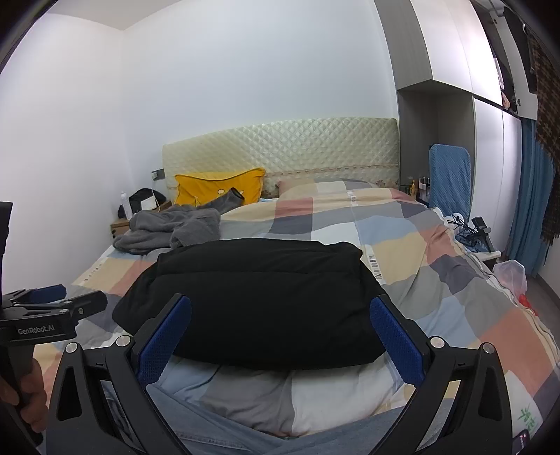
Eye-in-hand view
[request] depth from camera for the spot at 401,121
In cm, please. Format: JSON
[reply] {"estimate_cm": 118.7}
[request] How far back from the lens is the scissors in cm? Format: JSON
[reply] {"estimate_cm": null}
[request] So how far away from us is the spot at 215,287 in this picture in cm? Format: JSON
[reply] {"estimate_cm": 34.7}
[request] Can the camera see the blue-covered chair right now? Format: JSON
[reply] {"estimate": true}
